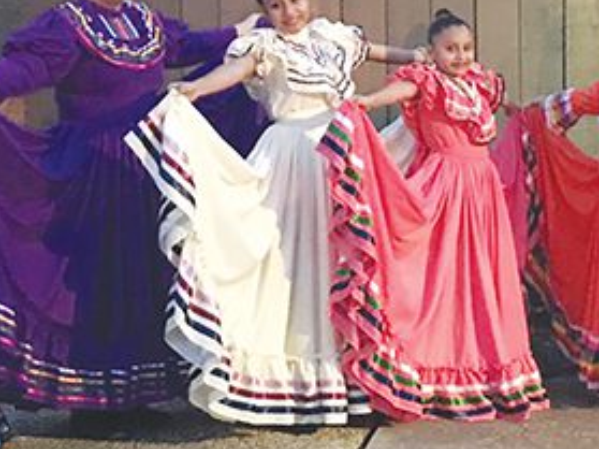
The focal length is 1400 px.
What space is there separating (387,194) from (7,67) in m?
1.31

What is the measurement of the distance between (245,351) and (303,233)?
448 millimetres

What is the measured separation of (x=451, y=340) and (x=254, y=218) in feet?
2.67

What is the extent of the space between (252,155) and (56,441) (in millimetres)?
1184

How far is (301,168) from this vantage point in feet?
15.6

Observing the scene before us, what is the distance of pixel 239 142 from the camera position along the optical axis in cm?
523

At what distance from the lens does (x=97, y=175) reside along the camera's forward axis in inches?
186

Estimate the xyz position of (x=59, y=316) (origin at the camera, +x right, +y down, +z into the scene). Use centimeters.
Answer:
(-77, 30, 462)

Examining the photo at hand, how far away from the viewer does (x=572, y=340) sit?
513cm

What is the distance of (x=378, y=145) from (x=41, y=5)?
459 centimetres

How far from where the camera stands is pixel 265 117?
5150 millimetres

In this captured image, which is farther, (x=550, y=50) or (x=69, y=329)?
(x=550, y=50)

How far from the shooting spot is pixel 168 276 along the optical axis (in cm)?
483

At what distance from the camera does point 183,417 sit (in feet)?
17.0

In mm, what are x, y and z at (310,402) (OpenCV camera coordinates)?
(37, 593, 4693)

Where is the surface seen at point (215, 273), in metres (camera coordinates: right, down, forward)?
(-0.27, 0.16, 4.58)

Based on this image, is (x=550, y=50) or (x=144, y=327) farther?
(x=550, y=50)

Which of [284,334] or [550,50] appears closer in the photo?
[284,334]

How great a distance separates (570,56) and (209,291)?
14.2 ft

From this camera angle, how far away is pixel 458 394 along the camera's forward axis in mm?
4838

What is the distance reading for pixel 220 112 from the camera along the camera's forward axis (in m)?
5.21
